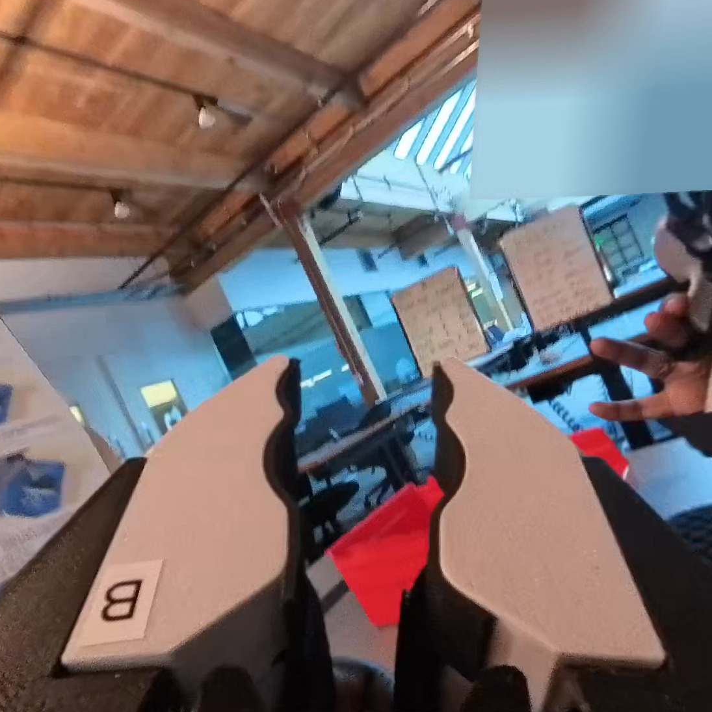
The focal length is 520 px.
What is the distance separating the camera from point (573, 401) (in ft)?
11.879

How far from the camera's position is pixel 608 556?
0.071 metres

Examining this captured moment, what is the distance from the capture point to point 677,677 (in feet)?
0.183

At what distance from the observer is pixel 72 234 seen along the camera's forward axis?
494.2 cm

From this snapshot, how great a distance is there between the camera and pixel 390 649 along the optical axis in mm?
507

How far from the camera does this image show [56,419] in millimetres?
638

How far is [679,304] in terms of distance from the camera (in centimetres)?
30.7

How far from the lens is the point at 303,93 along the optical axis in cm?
468.0
